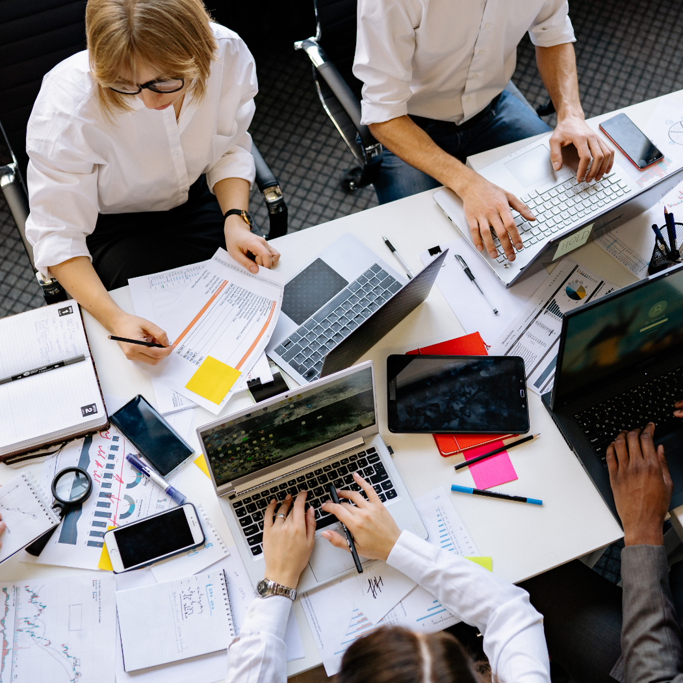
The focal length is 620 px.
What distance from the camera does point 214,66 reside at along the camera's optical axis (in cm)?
141

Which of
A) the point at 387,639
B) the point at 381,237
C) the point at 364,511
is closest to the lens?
the point at 387,639

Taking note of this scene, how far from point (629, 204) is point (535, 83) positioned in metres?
1.52

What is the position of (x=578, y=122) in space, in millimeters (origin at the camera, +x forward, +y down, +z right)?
(1563, -556, 602)

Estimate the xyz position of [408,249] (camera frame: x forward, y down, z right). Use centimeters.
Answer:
(148, -22, 16)

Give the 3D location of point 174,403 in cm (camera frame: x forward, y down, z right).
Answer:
(129, 13, -35)

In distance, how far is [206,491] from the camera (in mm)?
1219

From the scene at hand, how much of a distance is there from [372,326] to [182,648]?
68cm

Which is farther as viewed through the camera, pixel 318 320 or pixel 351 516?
pixel 318 320

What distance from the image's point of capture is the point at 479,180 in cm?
149

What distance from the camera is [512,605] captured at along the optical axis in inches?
43.3

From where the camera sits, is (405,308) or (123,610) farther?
(405,308)

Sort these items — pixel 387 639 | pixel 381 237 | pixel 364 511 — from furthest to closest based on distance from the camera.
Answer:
1. pixel 381 237
2. pixel 364 511
3. pixel 387 639

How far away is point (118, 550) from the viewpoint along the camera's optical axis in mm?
1149

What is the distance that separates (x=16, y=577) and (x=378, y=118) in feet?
4.36

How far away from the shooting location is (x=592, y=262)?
1461 millimetres

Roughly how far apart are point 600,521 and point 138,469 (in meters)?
0.91

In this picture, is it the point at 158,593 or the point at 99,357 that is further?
the point at 99,357

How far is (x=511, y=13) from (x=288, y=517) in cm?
135

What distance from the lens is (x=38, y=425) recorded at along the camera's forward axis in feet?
4.00

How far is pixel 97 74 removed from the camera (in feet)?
3.88

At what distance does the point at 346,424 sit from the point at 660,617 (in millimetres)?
683

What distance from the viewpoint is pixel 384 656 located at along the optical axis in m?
0.96
